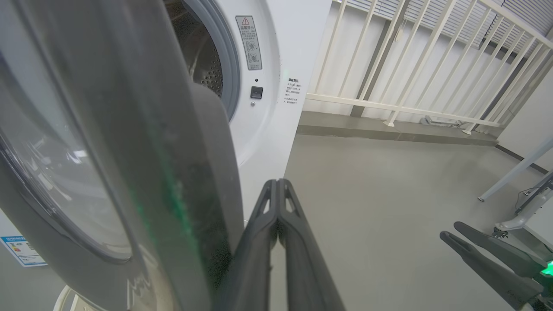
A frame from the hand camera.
depth from camera for the white railing located at [410, 108]
Not visible? Then just say "unknown".
about 59.9 inches

